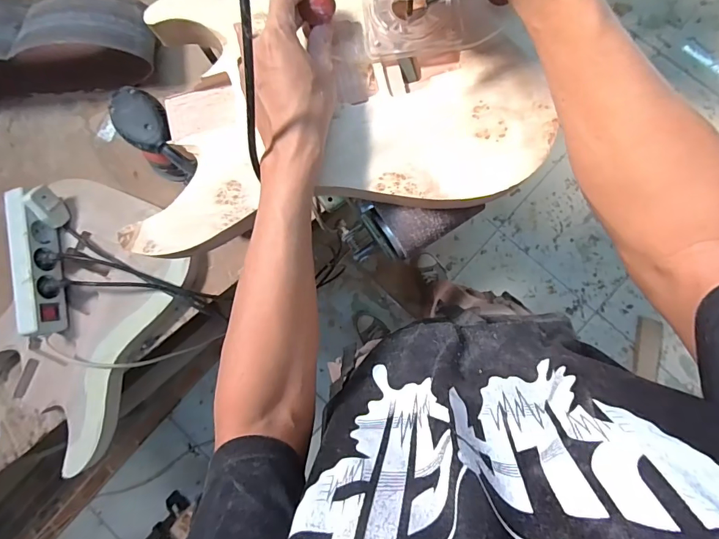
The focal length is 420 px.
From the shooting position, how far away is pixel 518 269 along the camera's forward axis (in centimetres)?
137.4

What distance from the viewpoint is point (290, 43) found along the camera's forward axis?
1.067ft

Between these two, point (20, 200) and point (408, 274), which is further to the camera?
point (408, 274)

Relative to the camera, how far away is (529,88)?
38.8 cm

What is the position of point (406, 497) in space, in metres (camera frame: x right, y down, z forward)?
(0.027, 0.134, 0.254)

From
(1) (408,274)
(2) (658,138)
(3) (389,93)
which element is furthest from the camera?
(1) (408,274)

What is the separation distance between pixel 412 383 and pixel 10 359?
723 millimetres

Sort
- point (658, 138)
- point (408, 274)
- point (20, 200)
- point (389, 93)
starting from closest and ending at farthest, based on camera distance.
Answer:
point (658, 138) → point (389, 93) → point (20, 200) → point (408, 274)

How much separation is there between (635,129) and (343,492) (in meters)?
0.30

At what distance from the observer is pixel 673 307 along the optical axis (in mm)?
307

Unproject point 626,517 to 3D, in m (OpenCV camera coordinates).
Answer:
(0.113, 0.105, 0.186)

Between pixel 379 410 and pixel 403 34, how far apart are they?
1.118 feet

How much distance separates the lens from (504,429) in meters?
0.30

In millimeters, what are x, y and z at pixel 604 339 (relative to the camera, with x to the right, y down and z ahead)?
(751, 213, 1326)

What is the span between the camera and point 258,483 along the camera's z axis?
277mm

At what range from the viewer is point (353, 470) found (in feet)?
0.93

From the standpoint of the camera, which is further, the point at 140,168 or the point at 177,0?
the point at 140,168

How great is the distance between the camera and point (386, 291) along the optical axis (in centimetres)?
138.5

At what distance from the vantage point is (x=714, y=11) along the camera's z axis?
134.4 cm

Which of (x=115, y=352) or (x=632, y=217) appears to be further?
(x=115, y=352)

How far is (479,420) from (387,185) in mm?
214

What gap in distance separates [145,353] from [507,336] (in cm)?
58.8

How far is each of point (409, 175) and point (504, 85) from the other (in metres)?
0.12
